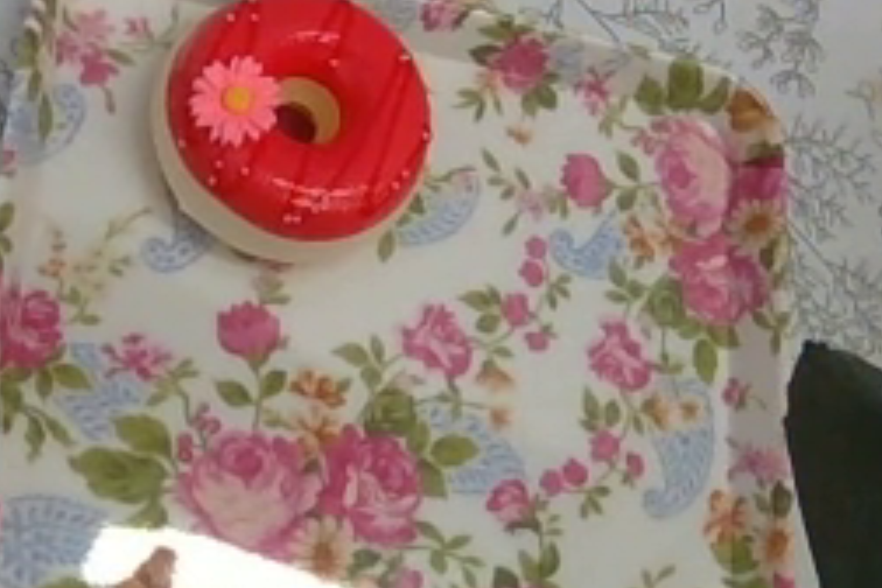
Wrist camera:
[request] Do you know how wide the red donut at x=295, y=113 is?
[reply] 2.6in
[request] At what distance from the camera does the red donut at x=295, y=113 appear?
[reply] 13.0in
